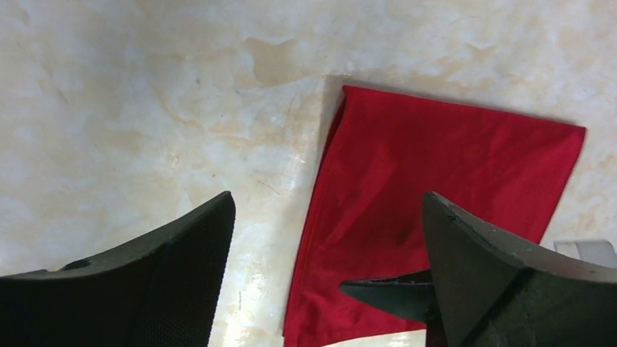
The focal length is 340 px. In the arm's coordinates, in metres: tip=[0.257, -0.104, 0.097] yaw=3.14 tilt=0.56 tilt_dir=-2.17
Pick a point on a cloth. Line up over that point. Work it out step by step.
Cloth: pixel (412, 146)
Going straight down, the gripper lands at: (283, 135)
Offset right in the image: about 0.097 m
Offset up in the image: about -0.020 m
Image right, in the arm's axes = (cos(yaw), sin(yaw)) = (cos(3.14), sin(3.14)) = (-1.000, 0.002)
Image up, in the arm's axes = (-sin(yaw), cos(yaw)) = (-0.002, -1.000)
Move = offset right * image right + offset up * image up = 0.097 * (-1.000, 0.002) + (-0.020) * (-0.002, -1.000) = (-0.097, 0.020) m
Goal = tip + move = (0.257, -0.104) + (-0.097, 0.020) = (0.160, -0.084) m
Distance to move = sqrt((-0.097)^2 + 0.020^2) = 0.099 m
Lined up already (within 0.02 m)? 0.099 >= 0.02, so no
